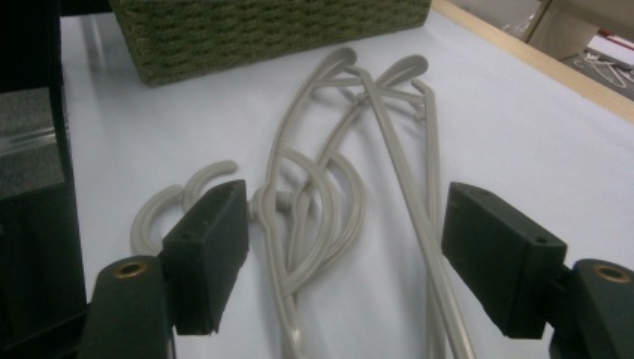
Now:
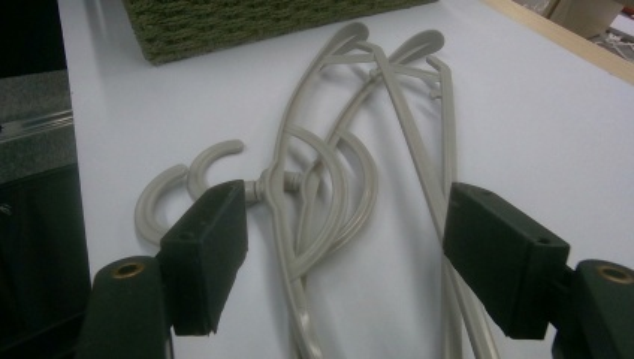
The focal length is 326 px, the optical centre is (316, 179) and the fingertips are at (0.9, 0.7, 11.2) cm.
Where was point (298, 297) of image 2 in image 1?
[289, 313]
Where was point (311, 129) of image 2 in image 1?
[302, 150]
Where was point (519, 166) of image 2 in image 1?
[498, 184]
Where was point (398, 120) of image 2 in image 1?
[384, 140]
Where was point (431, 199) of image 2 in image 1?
[415, 217]
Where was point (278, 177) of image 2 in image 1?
[271, 196]
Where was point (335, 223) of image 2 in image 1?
[325, 241]
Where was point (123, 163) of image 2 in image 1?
[119, 183]
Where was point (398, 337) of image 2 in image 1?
[385, 350]
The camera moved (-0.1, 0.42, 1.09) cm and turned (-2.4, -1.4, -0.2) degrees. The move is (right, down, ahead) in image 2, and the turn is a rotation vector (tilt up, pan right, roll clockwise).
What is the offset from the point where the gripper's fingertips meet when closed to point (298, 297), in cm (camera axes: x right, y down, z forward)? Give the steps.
Same point in image 1: (289, 313)
Lens distortion: small
Without the rotation = (289, 313) rotated by (2.4, 1.4, 0.2) degrees = (297, 297)
Parallax in x = 297 - 298 = -1 px, too small to triangulate
Estimated depth ≈ 18.3 cm
Right of the camera = (x - centre x) * depth / focal length = (298 - 316) * 18.3 / 326 = -1.0 cm
Down from the camera = (y - centre y) * depth / focal length = (297 - 179) * 18.3 / 326 = 6.6 cm
From the fingertips = (right, down, depth) - fingertips = (-1.0, 6.6, 18.3) - (0.9, 0.7, 11.2) = (-1.9, 5.9, 7.1) cm
Between the fingers? no
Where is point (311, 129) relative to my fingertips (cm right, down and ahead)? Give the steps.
Same point in image 1: (302, 150)
Lens distortion: small
Without the rotation = (302, 150) rotated by (2.4, 1.4, 0.2) degrees = (310, 136)
Parallax in y = 136 - 129 = 7 px, too small to triangulate
Estimated depth ≈ 27.2 cm
Right of the camera = (x - centre x) * depth / focal length = (311 - 316) * 27.2 / 326 = -0.4 cm
Down from the camera = (y - centre y) * depth / focal length = (129 - 179) * 27.2 / 326 = -4.2 cm
From the fingertips = (right, down, depth) - fingertips = (-0.4, -4.2, 27.2) - (0.9, 0.7, 11.2) = (-1.3, -4.9, 16.0) cm
Between the fingers? no
